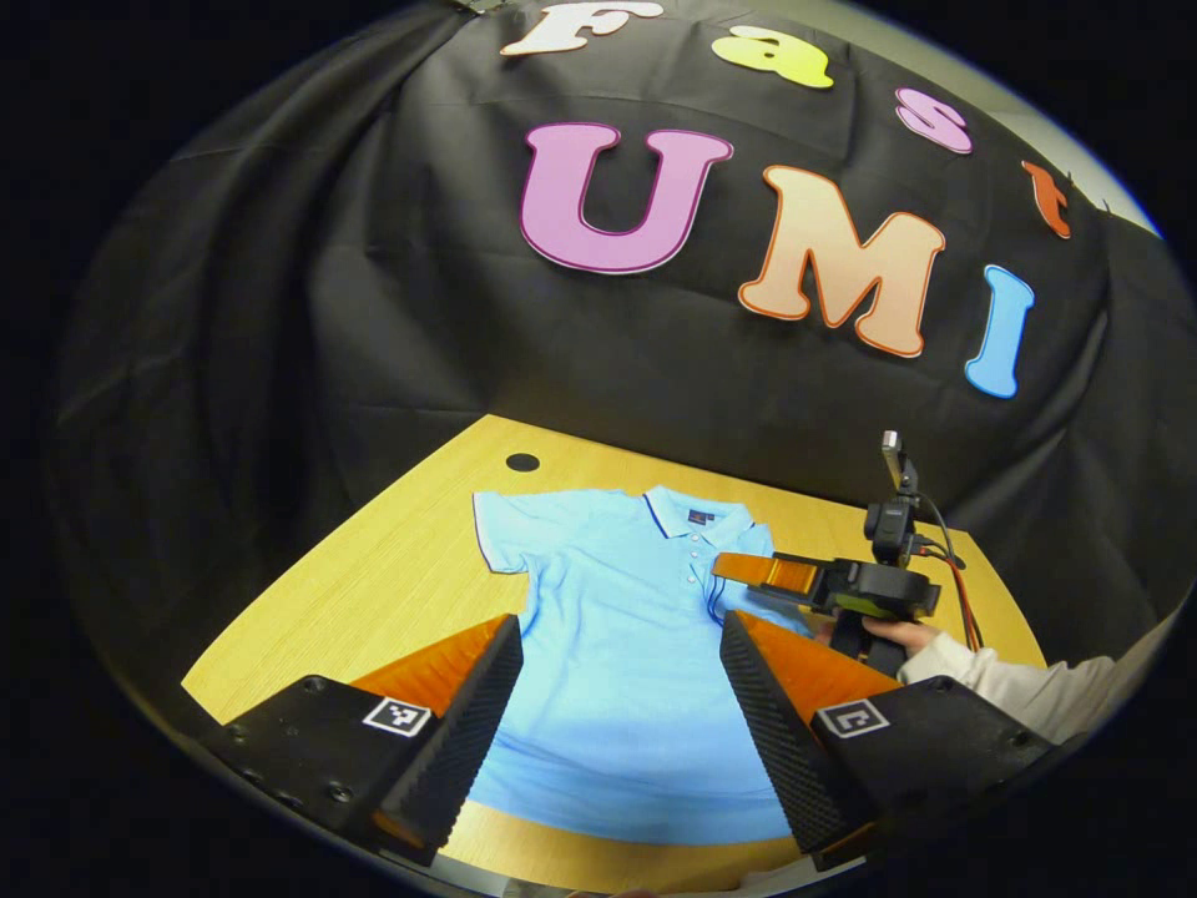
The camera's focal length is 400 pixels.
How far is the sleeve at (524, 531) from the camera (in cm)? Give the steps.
Real size ≈ 12.2 cm
Edge pixels: (475, 531), (575, 531)
Size in pixels = 575 − 475 = 100 px
Depth = focal length × real size ÷ size in pixels = 400 × 12.2 ÷ 100 = 48.8 cm
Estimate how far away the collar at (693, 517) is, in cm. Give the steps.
Real size ≈ 13.7 cm
Edge pixels: (649, 508), (745, 529)
Size in pixels = √((745 − 649)² + (529 − 508)²) = 98 px
Depth = focal length × real size ÷ size in pixels = 400 × 13.7 ÷ 98 = 55.9 cm
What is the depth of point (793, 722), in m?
0.071
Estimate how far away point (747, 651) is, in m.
0.116
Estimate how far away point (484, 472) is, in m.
0.552
